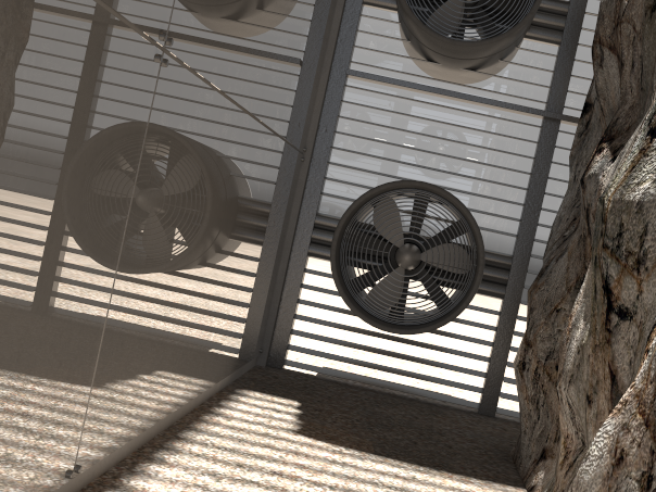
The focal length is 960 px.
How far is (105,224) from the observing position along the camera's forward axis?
16.3 feet

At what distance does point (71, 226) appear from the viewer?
4493 millimetres

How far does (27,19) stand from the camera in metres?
3.61

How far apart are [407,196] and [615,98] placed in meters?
2.72

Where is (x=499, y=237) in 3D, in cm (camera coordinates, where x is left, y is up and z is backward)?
(-203, 10, -1131)

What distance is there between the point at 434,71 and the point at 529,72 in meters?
1.11

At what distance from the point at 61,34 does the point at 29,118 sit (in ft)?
1.26

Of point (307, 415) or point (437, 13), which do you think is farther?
point (437, 13)

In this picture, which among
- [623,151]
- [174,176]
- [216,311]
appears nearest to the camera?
[174,176]

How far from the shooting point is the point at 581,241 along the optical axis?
7.99m

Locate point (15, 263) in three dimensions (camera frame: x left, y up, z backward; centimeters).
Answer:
(126, -7, -398)

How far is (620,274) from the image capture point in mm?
5530

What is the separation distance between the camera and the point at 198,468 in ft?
21.4

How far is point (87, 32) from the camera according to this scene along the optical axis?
13.7 feet

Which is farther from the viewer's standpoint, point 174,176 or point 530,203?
point 530,203

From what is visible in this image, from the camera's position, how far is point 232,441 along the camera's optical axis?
24.5ft

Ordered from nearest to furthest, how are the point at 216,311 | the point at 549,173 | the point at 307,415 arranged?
1. the point at 216,311
2. the point at 307,415
3. the point at 549,173

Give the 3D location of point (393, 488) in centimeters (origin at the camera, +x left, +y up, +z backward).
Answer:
(-49, -179, -707)

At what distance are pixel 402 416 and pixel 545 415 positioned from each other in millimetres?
2257

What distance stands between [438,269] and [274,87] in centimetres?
368

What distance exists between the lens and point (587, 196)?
7.62 m

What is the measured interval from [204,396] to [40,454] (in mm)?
3948

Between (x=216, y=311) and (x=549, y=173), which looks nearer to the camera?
(x=216, y=311)
